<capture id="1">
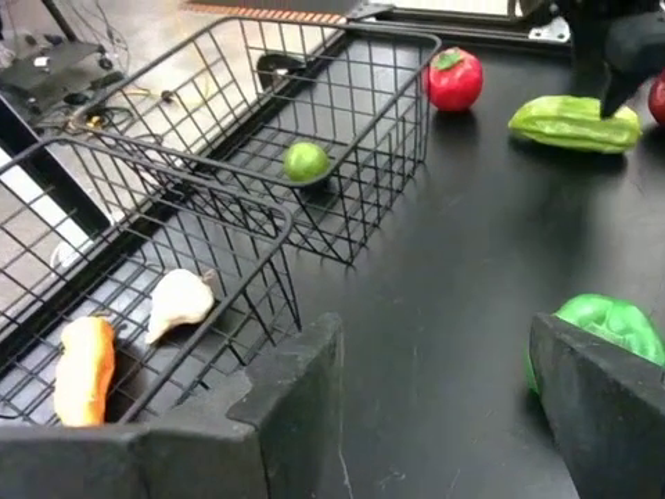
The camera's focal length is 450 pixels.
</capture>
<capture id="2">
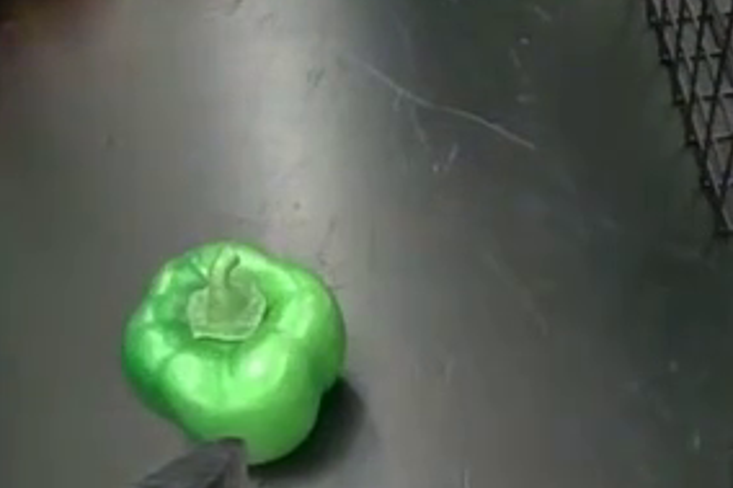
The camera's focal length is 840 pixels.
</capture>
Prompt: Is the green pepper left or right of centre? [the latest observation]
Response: Left.

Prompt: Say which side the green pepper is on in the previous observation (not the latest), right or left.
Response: Right.

